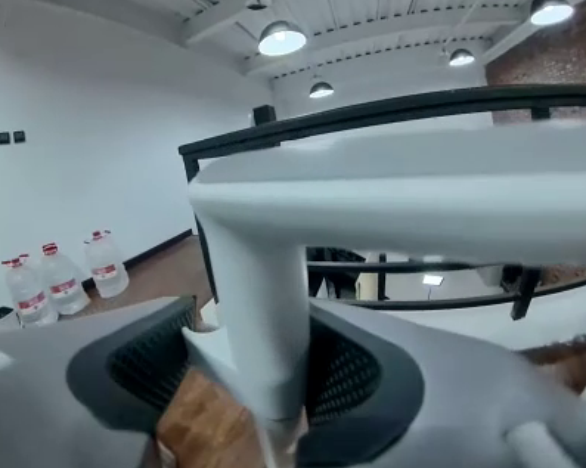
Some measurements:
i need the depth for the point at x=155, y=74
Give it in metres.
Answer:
1.835 m.
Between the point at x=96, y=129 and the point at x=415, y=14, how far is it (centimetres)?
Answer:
Around 512.4 cm, point to point.
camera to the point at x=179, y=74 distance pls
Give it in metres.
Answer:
The point at x=179, y=74 sits about 2.169 m away.
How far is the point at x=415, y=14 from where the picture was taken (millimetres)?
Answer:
About 2614 mm from the camera.
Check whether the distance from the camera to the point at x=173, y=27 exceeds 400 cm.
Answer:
No
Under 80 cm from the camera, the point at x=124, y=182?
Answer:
No
